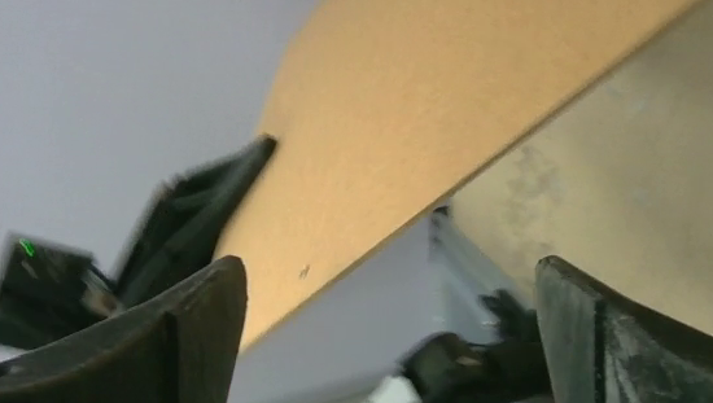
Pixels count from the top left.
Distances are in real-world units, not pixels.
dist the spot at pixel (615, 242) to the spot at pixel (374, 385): 22.5 in.
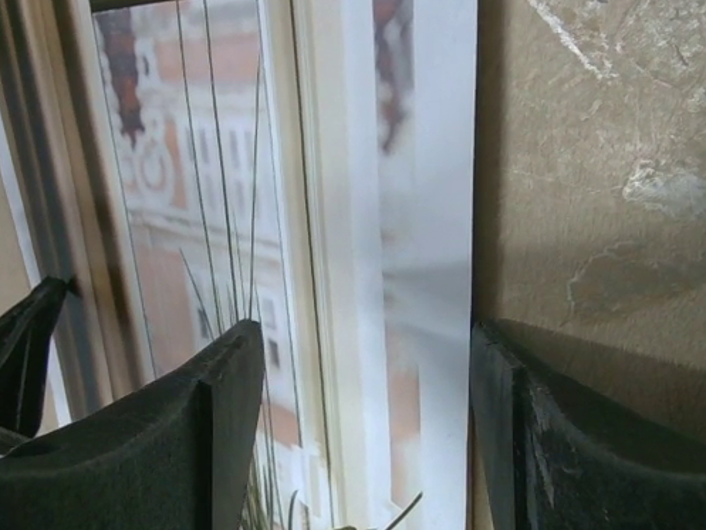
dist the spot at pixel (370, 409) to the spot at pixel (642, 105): 4.5 in.
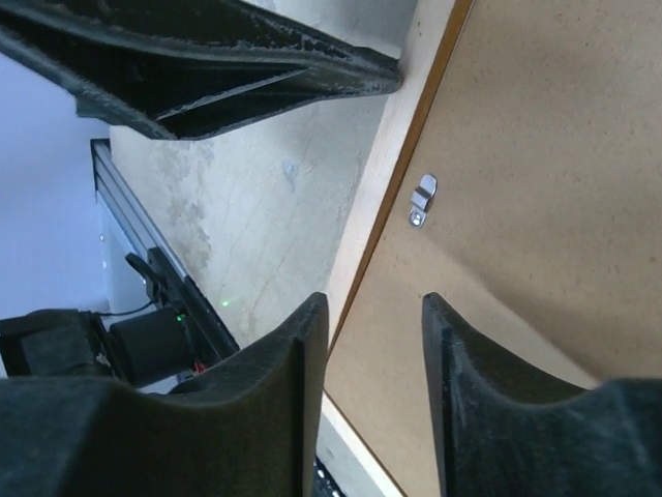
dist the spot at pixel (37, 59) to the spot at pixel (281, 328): 3.4 in.
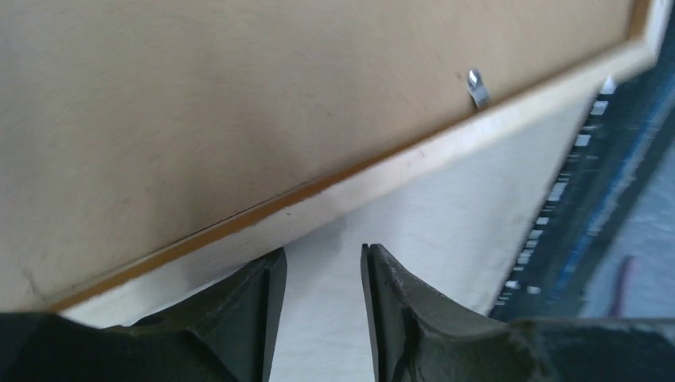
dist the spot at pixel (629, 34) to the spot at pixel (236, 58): 8.4 in.
